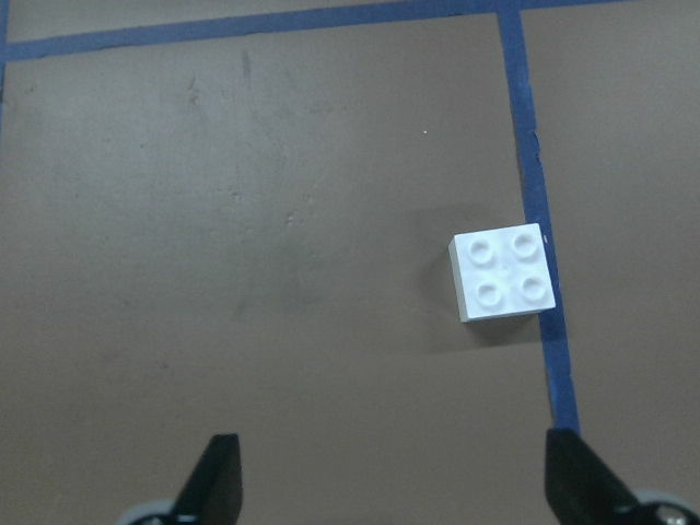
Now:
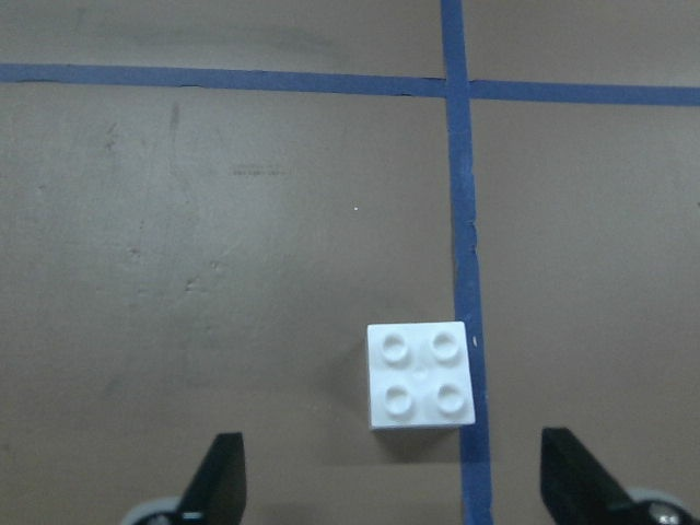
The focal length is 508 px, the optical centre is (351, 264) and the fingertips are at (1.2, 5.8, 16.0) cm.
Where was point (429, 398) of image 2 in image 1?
[515, 291]
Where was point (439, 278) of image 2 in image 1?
[508, 186]
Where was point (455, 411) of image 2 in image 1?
[538, 299]
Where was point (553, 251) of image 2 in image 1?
[612, 149]
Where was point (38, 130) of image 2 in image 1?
[126, 94]
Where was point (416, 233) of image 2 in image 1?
[483, 148]
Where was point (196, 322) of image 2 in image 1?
[300, 249]
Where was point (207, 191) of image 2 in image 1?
[288, 132]
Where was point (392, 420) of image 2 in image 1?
[485, 312]
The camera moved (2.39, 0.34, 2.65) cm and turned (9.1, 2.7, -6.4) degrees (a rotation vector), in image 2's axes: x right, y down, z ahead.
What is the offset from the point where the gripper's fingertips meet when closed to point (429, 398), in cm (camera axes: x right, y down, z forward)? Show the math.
Match in image 1: (515, 291)
Lens distortion: small
With the camera's turn undone = (515, 291) rotated by (-9.1, -2.7, 6.4) degrees = (484, 389)
Shift in x = 484 − 429 = 55 px
Pixels from centre = 484 − 351 = 133 px
Depth = (focal length × move right − pixels from centre × move ahead) / shift = (508 × 2.39 − 133 × 2.65) / 55 = (1214.12 − 352.45) / 55 = 861.67 / 55 = 15.7 cm
Right of the camera = (x − centre x) × depth / focal length = (429 − 351) × 15.7 / 508 = 2.4 cm
Down from the camera = (y − centre y) × depth / focal length = (398 − 264) × 15.7 / 508 = 4.1 cm
From the fingertips = (right, down, depth) − fingertips = (2.4, 4.1, 15.7) − (1.2, 5.8, 16.0) = (1.2, -1.7, -0.3) cm
Between the fingers? maybe
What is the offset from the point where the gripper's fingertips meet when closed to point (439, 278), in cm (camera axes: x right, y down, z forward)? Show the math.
Match in image 1: (508, 186)
Lens distortion: small
With the camera's turn undone = (508, 186) rotated by (-9.1, -2.7, 6.4) degrees = (484, 284)
Shift in x = 484 − 439 = 45 px
Pixels from centre = 484 − 351 = 133 px
Depth = (focal length × move right − pixels from centre × move ahead) / shift = (508 × 2.39 − 133 × 2.65) / 45 = (1214.12 − 352.45) / 45 = 861.67 / 45 = 19.1 cm
Right of the camera = (x − centre x) × depth / focal length = (439 − 351) × 19.1 / 508 = 3.3 cm
Down from the camera = (y − centre y) × depth / focal length = (278 − 264) × 19.1 / 508 = 0.5 cm
From the fingertips = (right, down, depth) − fingertips = (3.3, 0.5, 19.1) − (1.2, 5.8, 16.0) = (2.1, -5.3, 3.1) cm
Between the fingers? no
